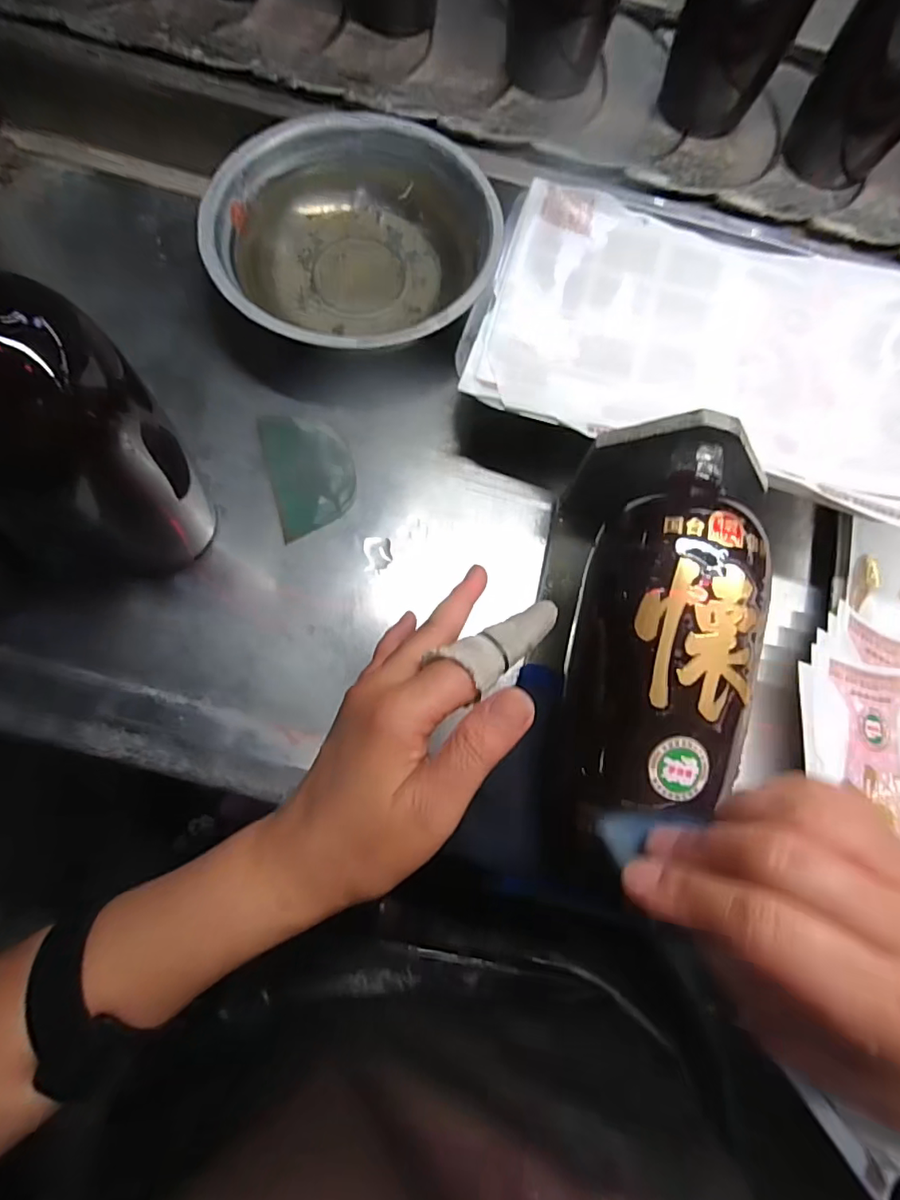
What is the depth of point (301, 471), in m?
0.386
